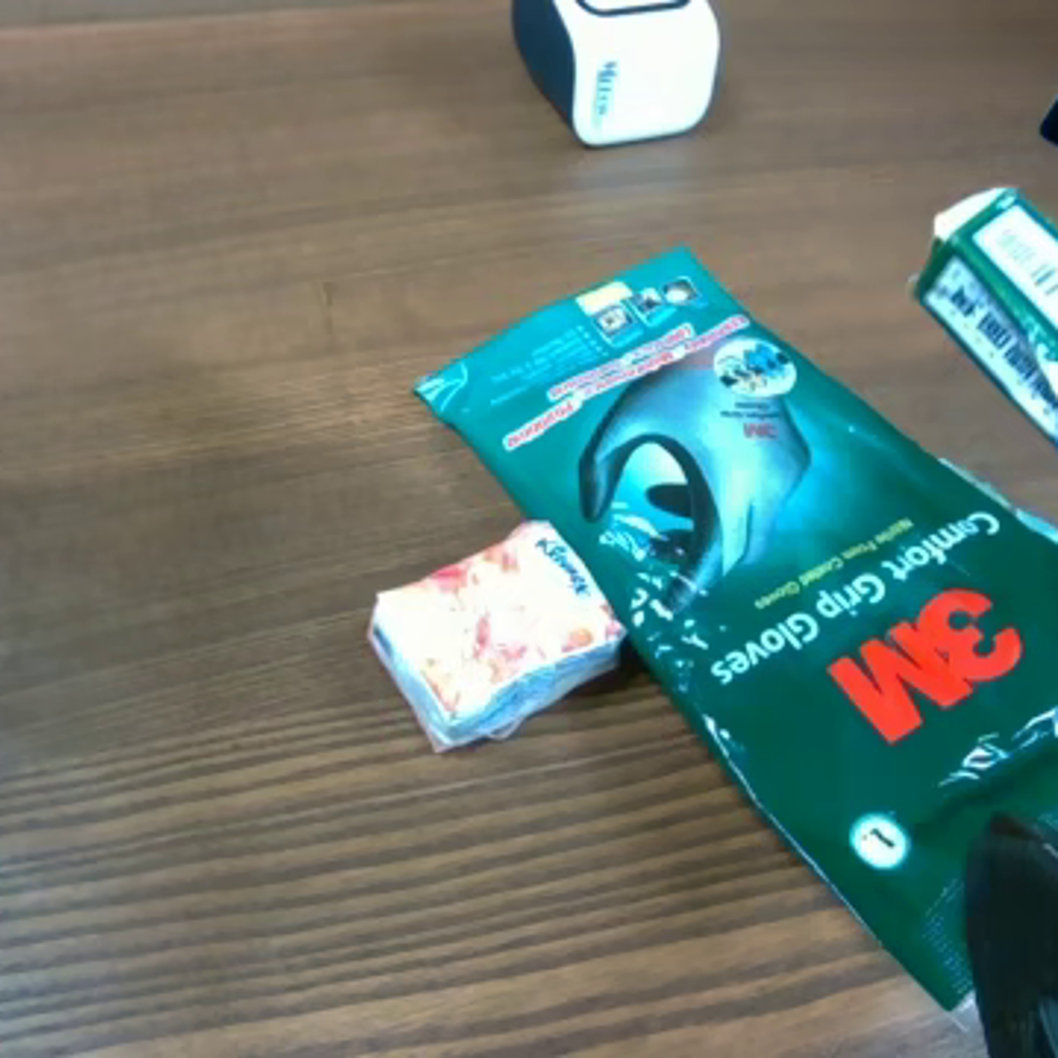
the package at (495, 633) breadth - 0.07 m
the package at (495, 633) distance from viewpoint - 0.31 m
